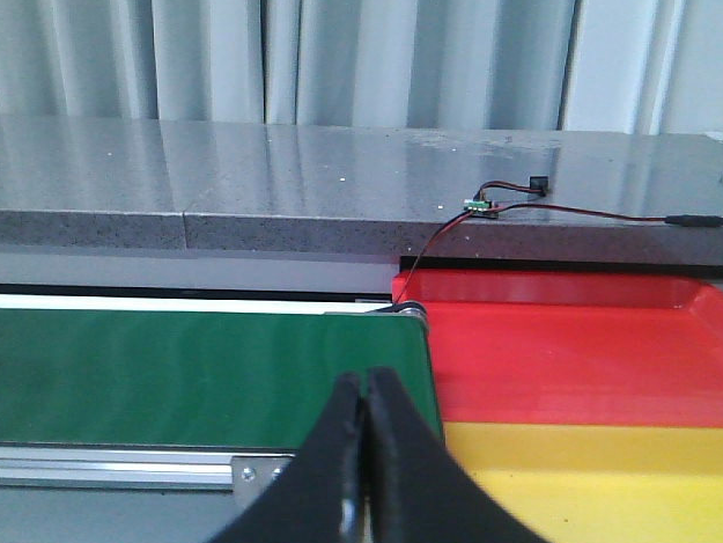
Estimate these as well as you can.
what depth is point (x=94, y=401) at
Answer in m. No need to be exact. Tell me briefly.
The depth of point (x=94, y=401) is 0.33 meters.
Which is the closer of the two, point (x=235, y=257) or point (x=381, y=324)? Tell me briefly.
Comparing how far point (x=235, y=257) and point (x=381, y=324) are from the camera, the nearer is point (x=381, y=324).
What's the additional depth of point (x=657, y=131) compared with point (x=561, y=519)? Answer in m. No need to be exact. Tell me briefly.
Point (x=657, y=131) sits deeper in the scene than point (x=561, y=519), by 0.78 meters.
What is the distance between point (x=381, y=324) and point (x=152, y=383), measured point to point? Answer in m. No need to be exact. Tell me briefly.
The straight-line distance between point (x=381, y=324) and point (x=152, y=383) is 0.16 meters.
